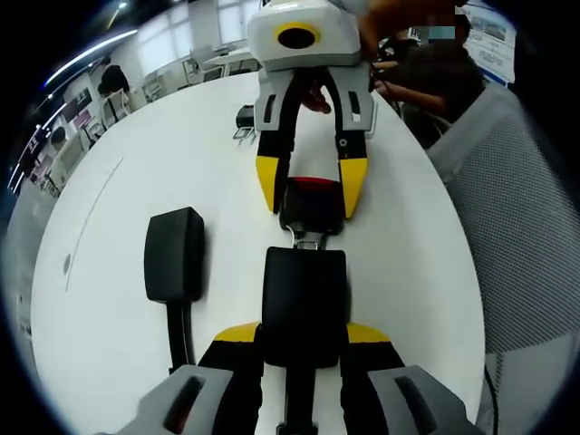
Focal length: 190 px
How far from the camera would you say pixel (442, 198) is? Reply in plain English.
Answer:
Somewhere near 17.3 cm.
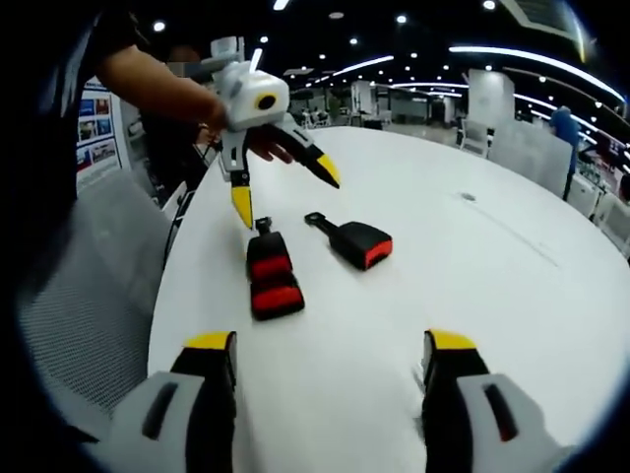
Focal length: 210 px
How far from the camera would you say pixel (276, 123) is? Reply in plain English.
Answer:
Somewhere near 23.5 cm.
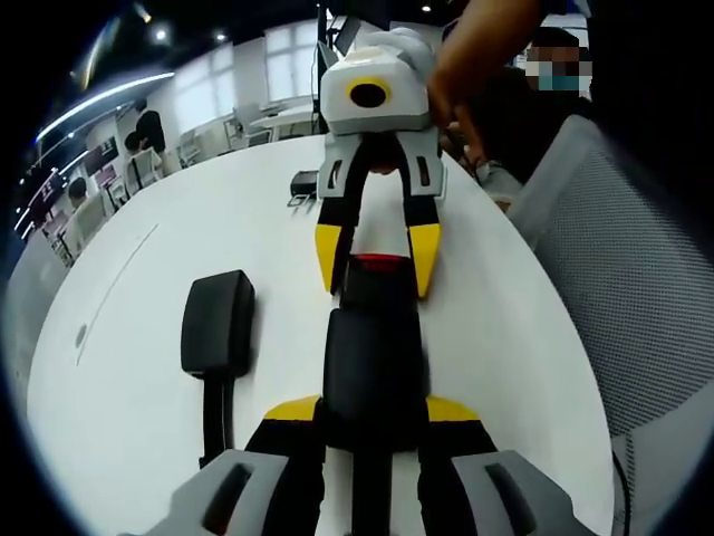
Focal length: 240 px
How far from the camera would you say pixel (407, 142) is? Reply in plain English.
Answer:
Somewhere near 15.8 cm.
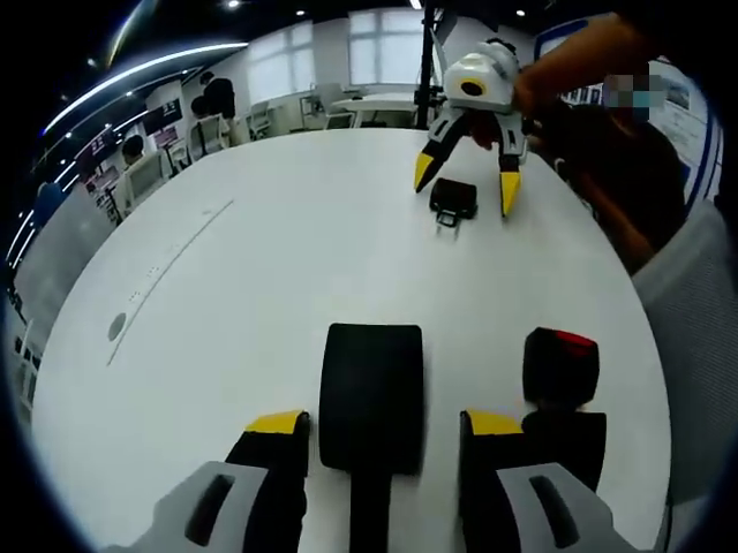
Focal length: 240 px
How far from the camera would you say pixel (263, 116) is? Reply in plain English.
Answer:
Somewhere near 252.0 cm.
